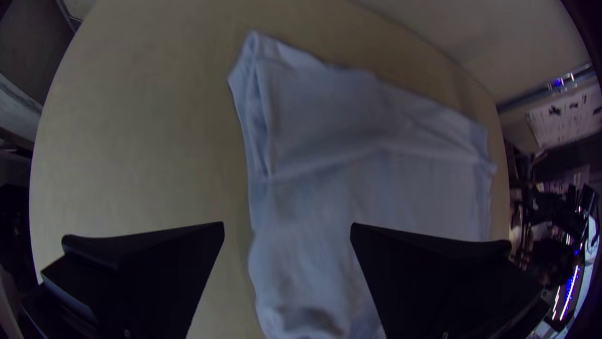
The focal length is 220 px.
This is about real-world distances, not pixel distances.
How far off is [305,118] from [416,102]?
0.768 ft

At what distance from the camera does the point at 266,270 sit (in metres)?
0.198

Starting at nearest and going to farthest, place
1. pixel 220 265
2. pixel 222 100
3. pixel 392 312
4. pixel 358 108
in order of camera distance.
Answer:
pixel 392 312 < pixel 220 265 < pixel 222 100 < pixel 358 108

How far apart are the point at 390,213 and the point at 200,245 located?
0.839ft

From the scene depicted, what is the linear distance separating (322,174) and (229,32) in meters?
0.222

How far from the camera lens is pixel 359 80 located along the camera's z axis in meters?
0.258

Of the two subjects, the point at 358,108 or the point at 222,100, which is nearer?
the point at 222,100

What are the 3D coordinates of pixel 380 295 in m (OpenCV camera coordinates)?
(0.038, 0.050, 0.072)

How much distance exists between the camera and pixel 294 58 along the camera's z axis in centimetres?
24.1

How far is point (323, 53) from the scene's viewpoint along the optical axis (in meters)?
0.277

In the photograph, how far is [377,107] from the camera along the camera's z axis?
0.907 feet

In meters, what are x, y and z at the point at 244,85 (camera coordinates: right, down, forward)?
(-0.047, -0.096, 0.224)

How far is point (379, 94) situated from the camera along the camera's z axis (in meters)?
0.286

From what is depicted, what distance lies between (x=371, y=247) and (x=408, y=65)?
40.6cm

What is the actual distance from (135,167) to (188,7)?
0.245 metres

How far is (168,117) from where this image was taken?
8.02 inches

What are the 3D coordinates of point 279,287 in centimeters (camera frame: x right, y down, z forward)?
(-0.8, 11.6, 19.6)

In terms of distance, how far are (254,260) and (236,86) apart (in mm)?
187

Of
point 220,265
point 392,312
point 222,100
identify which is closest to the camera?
point 392,312

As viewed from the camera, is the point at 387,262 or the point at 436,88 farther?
the point at 436,88

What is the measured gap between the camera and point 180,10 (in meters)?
0.223

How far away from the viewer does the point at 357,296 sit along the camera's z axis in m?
0.228

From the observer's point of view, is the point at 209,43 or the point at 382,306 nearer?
the point at 382,306
